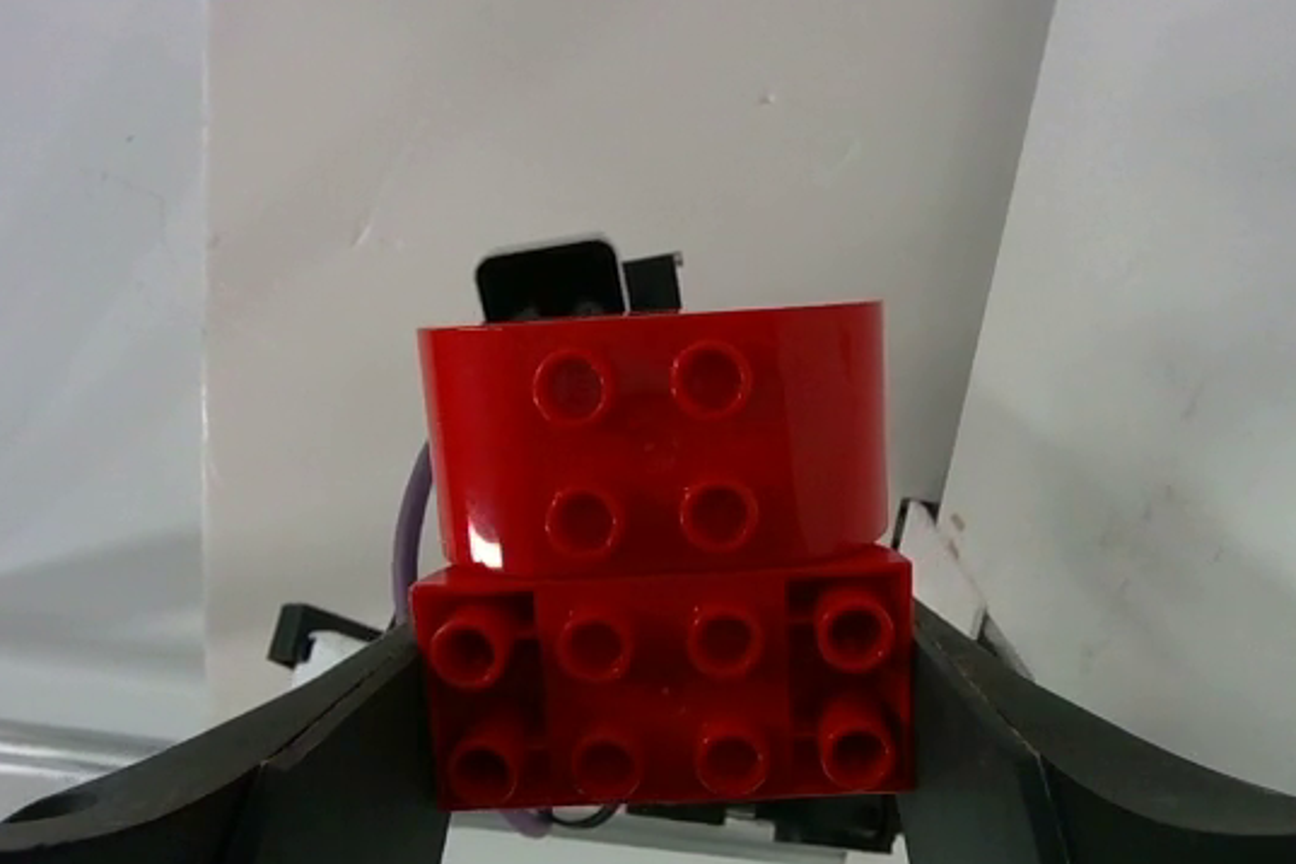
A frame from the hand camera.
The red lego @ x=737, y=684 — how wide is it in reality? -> 3.0 cm
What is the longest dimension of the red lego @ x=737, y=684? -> 6.2 cm
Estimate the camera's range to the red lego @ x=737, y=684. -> 11.9 cm
